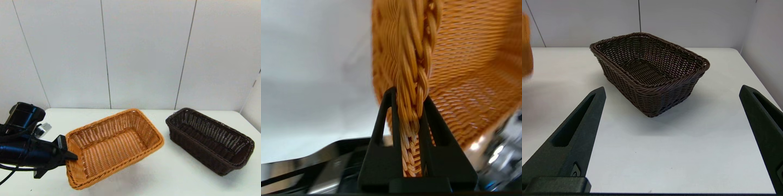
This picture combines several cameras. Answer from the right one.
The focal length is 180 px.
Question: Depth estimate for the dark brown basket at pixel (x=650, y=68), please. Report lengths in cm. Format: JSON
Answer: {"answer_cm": 52.8}

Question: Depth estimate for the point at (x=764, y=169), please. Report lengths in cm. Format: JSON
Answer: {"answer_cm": 27.2}

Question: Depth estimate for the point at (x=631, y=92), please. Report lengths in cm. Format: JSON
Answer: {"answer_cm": 37.2}

